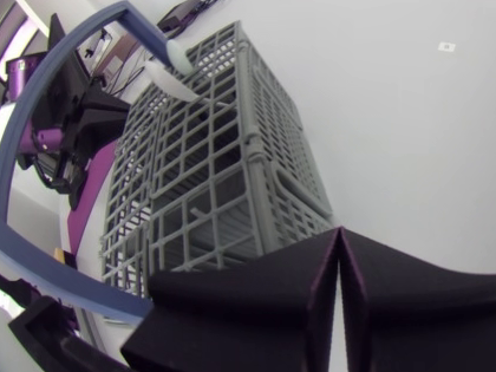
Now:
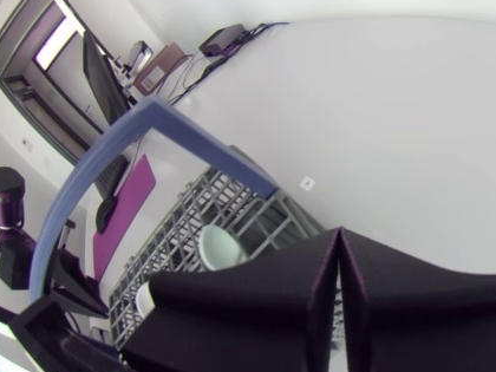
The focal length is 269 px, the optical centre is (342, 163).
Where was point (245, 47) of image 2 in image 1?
[200, 16]
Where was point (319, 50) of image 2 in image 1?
[269, 1]
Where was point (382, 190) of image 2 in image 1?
[325, 79]
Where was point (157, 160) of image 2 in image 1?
hidden
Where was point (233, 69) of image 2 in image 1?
[189, 38]
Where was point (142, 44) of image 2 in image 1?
[101, 30]
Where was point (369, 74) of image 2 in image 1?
[312, 9]
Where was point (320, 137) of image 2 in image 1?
[272, 57]
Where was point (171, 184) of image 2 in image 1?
hidden
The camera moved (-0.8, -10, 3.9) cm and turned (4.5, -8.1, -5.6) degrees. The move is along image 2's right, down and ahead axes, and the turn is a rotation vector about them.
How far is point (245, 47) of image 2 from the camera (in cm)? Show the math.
Same point in image 1: (200, 16)
Lens distortion: too large to triangulate
Estimated depth ≈ 74.8 cm
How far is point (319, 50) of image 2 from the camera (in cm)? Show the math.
Same point in image 1: (269, 1)
Lens distortion: too large to triangulate
Estimated depth ≈ 50.6 cm
